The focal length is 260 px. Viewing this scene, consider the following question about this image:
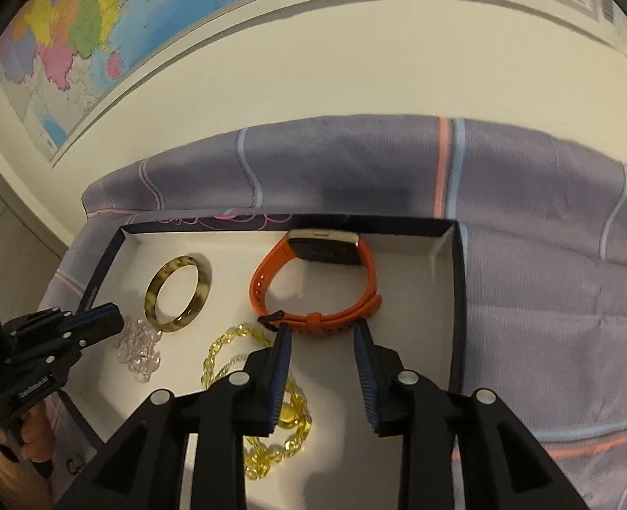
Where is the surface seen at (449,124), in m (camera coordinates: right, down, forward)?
(0.091, -0.089, 0.145)

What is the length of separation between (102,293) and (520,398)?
1.102 ft

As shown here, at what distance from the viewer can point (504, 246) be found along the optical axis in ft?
0.42

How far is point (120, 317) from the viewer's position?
0.16 metres

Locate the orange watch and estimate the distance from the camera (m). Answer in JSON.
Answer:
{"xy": [318, 284], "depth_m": 0.152}

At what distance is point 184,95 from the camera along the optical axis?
7.66 inches

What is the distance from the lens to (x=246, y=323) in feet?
0.50

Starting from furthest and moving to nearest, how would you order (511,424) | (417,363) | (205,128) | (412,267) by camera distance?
(205,128)
(412,267)
(417,363)
(511,424)

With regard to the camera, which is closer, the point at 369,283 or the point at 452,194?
the point at 369,283

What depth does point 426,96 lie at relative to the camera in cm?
14.5

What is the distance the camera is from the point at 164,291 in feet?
0.61

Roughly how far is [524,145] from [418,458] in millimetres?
190

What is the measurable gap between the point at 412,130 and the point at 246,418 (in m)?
0.18

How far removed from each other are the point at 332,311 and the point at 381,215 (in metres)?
0.06

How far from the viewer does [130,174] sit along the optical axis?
0.29 metres

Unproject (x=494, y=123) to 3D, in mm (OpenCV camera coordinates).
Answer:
(126, -95, 134)

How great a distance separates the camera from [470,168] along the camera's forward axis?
15.3 centimetres
